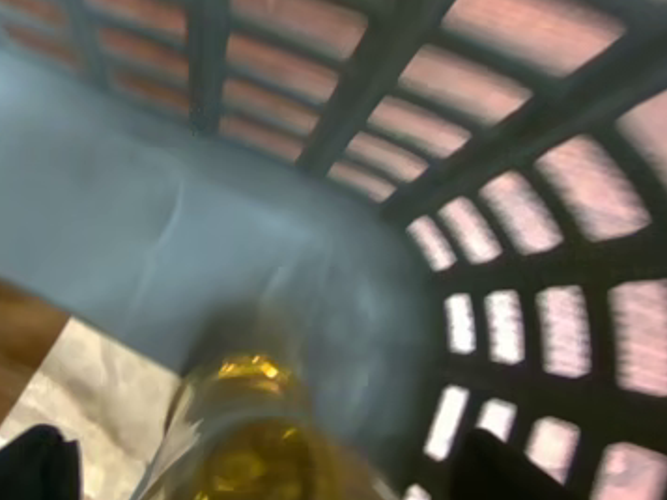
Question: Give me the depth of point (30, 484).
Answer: ~8.0 centimetres

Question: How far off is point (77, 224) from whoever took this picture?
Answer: ~19.1 centimetres

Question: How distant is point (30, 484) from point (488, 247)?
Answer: ~11.6 centimetres

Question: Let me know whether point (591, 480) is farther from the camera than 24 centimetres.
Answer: Nope

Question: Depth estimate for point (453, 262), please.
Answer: ~17.6 centimetres

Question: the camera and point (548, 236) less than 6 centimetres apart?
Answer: Nope

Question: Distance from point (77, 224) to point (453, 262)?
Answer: ~11.8 centimetres

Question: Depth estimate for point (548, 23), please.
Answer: ~9.0 centimetres

